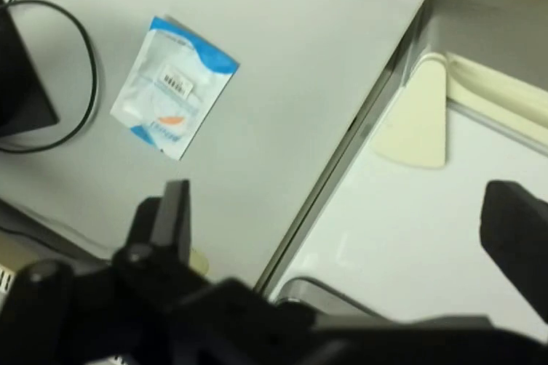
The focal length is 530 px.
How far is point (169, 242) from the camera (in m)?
0.123
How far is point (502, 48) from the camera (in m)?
0.617
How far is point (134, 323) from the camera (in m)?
0.114
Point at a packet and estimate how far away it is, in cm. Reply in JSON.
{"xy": [175, 87], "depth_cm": 84.3}
